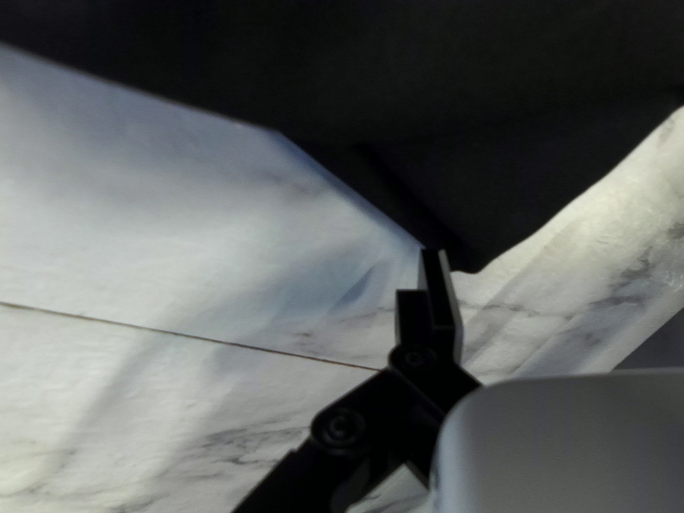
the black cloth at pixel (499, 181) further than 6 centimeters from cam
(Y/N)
Y
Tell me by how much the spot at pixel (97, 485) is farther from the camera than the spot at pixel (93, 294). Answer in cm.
approximately 5.0 centimeters
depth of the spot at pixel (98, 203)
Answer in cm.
approximately 10.4 centimeters
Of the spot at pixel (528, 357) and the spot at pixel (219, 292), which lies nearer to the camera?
the spot at pixel (219, 292)
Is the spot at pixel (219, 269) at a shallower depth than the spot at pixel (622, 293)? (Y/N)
Y
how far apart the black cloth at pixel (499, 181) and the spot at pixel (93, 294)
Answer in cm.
approximately 10.3 centimeters
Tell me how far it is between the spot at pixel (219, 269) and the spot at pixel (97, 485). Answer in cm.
approximately 9.4 centimeters
